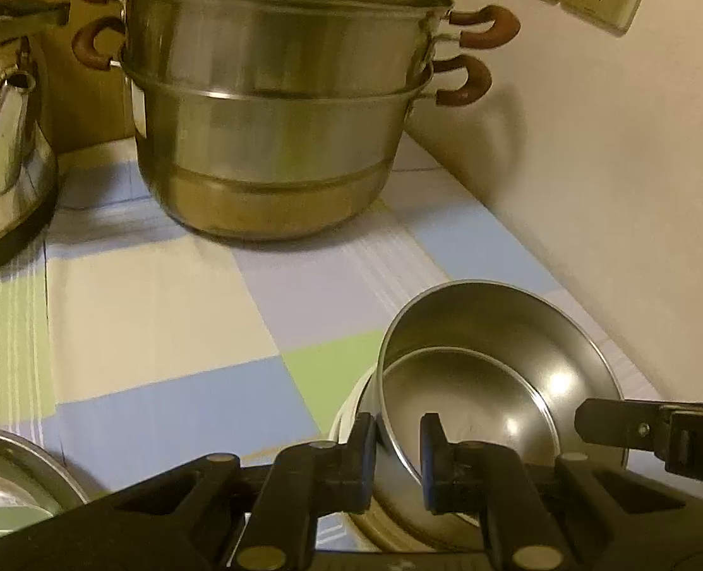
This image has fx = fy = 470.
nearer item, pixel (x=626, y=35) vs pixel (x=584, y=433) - Pixel (x=584, y=433).
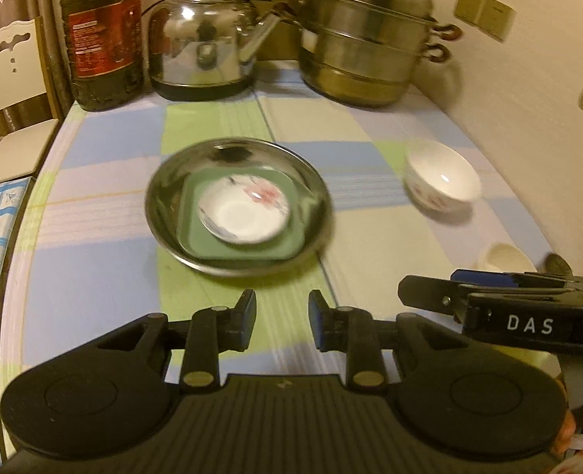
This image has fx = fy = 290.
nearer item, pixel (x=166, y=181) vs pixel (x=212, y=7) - Pixel (x=166, y=181).
